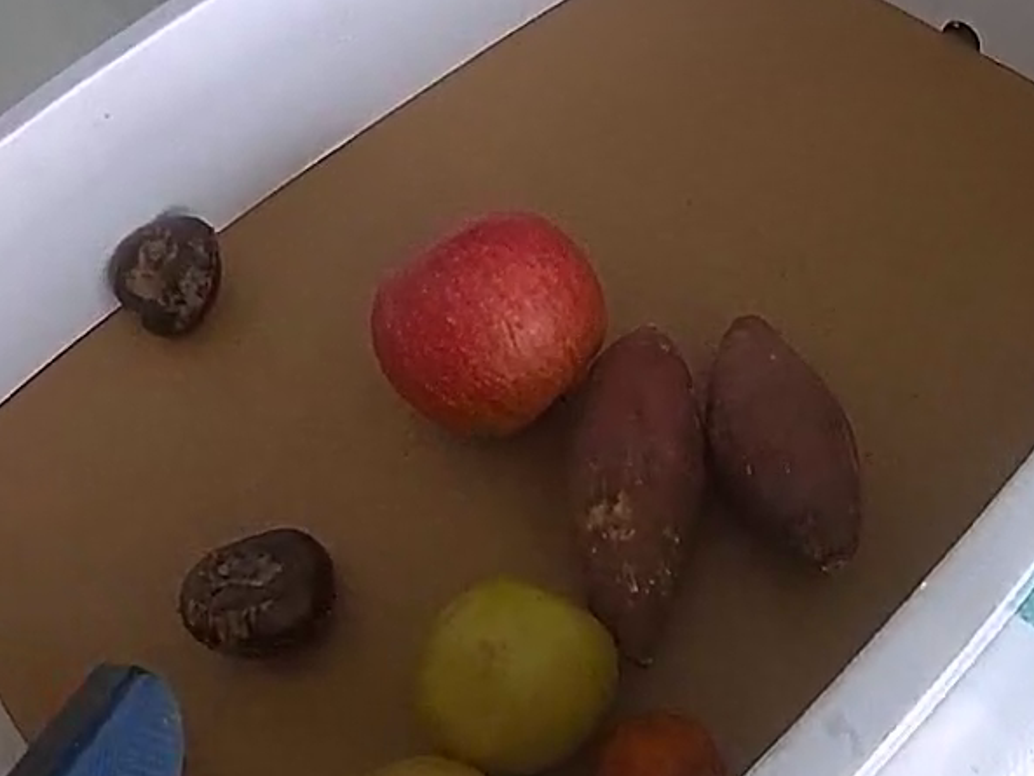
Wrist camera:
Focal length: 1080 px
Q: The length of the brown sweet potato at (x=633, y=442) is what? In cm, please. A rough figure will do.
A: 9 centimeters
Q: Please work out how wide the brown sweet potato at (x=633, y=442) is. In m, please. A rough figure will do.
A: 0.03 meters
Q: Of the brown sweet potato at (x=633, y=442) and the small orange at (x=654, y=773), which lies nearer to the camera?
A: The small orange
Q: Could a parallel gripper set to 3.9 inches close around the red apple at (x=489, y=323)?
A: Yes
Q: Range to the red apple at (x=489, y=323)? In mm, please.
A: 288 millimeters
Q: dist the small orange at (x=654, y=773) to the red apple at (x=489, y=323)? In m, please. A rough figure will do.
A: 0.13 meters
